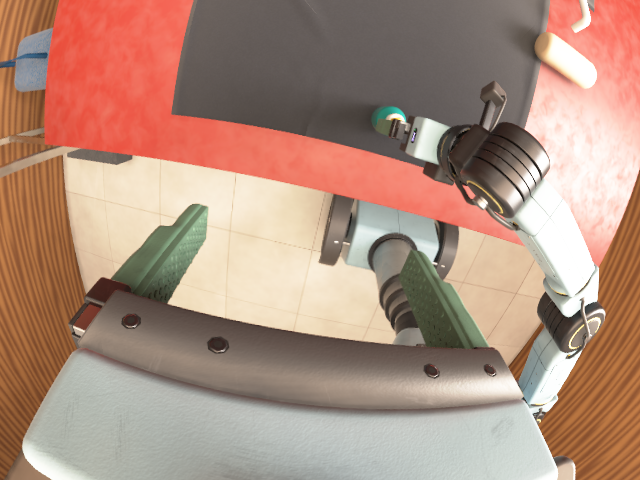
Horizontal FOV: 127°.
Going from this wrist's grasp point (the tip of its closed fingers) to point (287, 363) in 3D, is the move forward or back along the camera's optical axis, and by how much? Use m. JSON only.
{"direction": "back", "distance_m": 0.096}

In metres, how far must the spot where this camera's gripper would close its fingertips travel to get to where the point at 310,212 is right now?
1.27

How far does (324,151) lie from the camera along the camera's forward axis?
55.0 cm

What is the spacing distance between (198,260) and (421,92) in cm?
149.1

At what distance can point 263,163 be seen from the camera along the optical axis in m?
0.57

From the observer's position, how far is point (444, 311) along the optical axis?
11.1cm

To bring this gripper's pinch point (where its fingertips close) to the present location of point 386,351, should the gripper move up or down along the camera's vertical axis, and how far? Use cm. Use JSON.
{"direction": "down", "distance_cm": 2.5}

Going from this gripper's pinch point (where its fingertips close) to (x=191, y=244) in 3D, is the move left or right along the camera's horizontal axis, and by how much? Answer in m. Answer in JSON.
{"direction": "left", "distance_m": 0.052}

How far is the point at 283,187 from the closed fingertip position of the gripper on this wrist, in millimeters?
1257

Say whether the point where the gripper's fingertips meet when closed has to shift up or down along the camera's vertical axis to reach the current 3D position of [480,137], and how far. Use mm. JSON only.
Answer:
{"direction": "up", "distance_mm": 105}

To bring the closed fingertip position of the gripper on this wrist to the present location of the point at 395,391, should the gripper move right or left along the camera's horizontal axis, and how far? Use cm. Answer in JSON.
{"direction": "right", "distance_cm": 2.2}

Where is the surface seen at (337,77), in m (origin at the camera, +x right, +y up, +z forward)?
(0.033, 0.304, 0.483)

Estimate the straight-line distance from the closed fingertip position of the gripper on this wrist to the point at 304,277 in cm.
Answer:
145.3

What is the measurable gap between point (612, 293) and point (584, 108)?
142.2 centimetres

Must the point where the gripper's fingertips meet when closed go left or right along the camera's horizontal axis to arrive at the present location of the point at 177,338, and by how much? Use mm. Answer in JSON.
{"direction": "left", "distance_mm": 24}

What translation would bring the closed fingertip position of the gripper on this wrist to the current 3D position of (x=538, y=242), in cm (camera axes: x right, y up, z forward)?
(22.1, 0.0, 7.6)

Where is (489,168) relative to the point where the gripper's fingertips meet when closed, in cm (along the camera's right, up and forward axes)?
(14.8, 6.2, 5.7)

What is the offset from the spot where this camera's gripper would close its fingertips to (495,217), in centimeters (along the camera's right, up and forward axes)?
(17.3, 2.4, 8.8)

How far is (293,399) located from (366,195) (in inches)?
21.94

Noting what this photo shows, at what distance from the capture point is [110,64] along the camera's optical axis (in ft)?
1.54
